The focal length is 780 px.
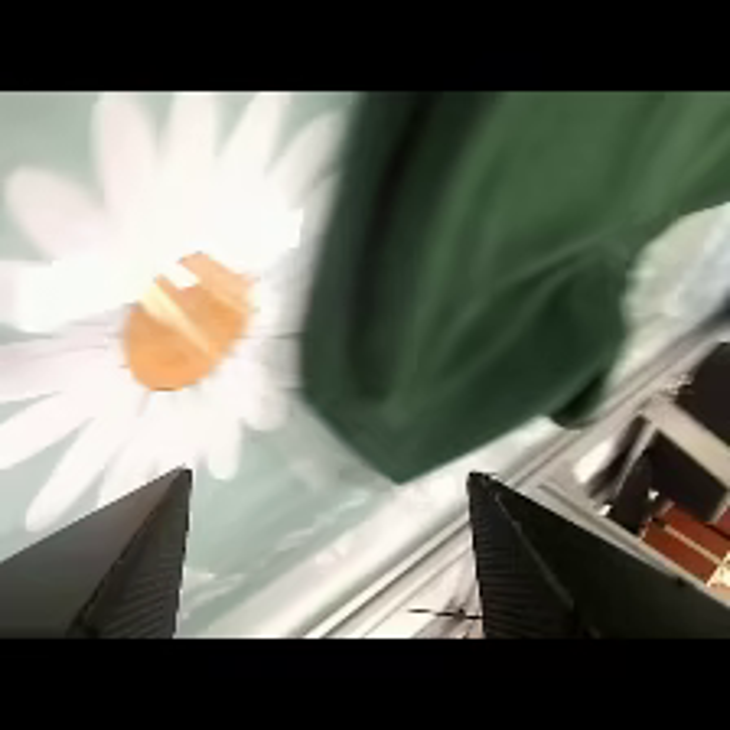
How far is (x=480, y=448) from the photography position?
1.210 feet

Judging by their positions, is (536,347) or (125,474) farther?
(536,347)

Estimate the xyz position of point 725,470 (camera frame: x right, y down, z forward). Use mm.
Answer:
(263, 64, 535)

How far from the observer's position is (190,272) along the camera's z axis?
180 millimetres

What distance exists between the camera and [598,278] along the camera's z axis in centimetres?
38.5

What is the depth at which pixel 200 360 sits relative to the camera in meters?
0.198

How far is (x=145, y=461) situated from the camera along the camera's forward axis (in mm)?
201

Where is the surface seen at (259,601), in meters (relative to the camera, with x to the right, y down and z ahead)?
(-0.030, 0.084, 0.293)

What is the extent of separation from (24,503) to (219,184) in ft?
0.277

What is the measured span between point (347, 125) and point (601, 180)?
0.176 m

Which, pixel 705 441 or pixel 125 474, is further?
pixel 705 441

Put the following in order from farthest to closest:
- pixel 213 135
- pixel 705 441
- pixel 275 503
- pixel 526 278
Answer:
pixel 705 441, pixel 526 278, pixel 275 503, pixel 213 135

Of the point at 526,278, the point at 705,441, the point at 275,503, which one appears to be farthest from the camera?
the point at 705,441

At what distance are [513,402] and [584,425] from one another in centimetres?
15.4

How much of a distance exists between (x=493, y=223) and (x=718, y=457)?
13.80 inches

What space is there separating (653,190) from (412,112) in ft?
0.719

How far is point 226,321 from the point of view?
19.8cm

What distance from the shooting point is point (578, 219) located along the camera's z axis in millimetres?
332

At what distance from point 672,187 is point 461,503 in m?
0.196

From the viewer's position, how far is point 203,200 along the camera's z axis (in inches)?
6.79

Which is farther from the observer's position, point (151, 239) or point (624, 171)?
point (624, 171)

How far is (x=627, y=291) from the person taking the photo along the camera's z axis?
44.2 cm

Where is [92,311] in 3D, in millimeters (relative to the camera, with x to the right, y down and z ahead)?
(-52, -14, 165)
